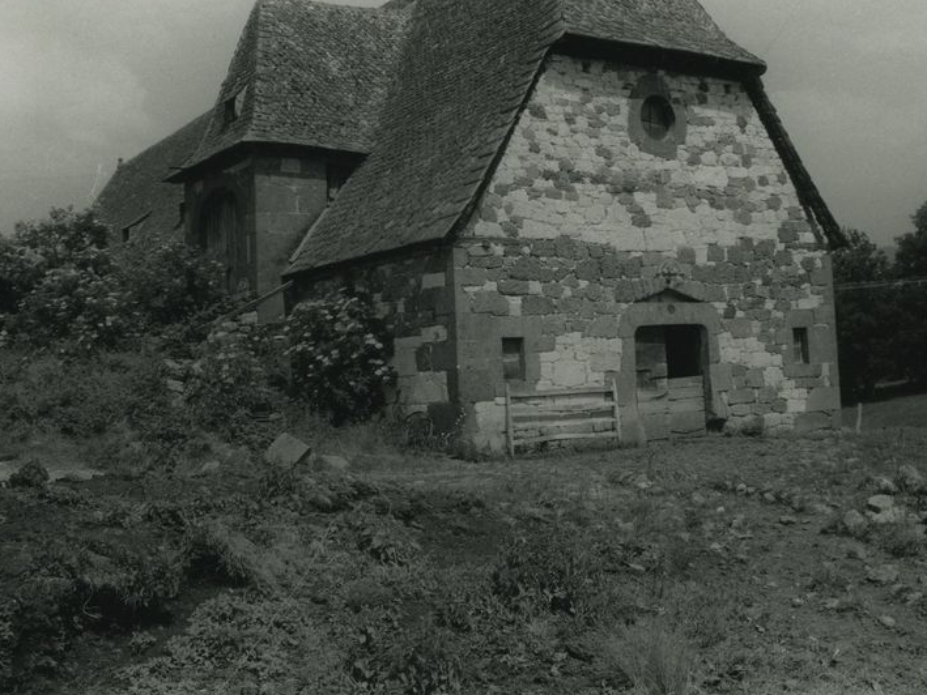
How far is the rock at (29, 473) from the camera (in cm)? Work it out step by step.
Edge pixels: (9, 477), (50, 477)
Real size: about 35.2 cm
Size in the image = 50 - 9 = 41 px
Focal length: about 1100 px
Depth = focal length * real size / size in the image = 1100 * 35.2 / 41 = 944.4 cm
